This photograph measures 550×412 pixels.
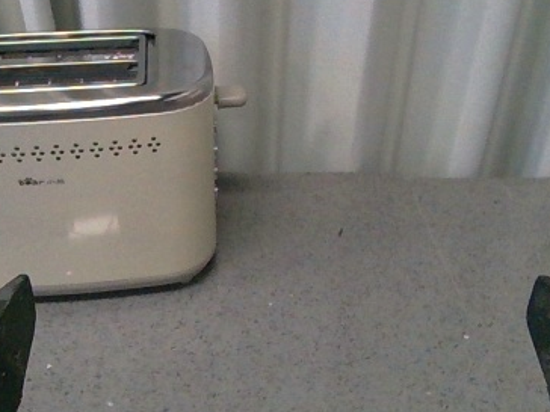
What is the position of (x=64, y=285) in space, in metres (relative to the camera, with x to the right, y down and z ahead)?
(-0.169, 0.064, 0.475)

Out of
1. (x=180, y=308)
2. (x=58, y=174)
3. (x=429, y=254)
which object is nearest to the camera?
(x=58, y=174)

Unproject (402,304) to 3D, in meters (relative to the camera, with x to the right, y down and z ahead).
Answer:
(0.103, 0.079, 0.511)

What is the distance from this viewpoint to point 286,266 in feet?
1.780

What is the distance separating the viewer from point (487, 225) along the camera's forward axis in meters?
0.608

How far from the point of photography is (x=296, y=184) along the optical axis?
0.655 metres

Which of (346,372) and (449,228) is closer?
(346,372)

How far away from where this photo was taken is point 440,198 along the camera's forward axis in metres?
0.644

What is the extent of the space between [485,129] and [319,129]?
17.6 cm

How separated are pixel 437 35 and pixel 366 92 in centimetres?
9.6

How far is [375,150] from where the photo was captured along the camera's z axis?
69.2 cm

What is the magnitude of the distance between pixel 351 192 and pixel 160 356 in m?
0.287

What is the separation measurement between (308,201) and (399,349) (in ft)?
0.672

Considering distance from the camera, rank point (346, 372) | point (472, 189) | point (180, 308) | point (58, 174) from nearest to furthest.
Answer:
point (58, 174), point (346, 372), point (180, 308), point (472, 189)

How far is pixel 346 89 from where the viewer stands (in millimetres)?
628

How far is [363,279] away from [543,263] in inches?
6.54

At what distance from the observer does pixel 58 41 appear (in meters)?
0.485

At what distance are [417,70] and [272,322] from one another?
329 mm

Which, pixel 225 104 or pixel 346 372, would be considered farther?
pixel 225 104

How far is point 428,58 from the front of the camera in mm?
644

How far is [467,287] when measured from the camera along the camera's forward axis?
1.741 ft

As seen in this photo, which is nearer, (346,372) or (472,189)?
(346,372)

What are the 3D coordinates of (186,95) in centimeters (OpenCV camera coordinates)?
(-6.1, -7.7, 41.0)
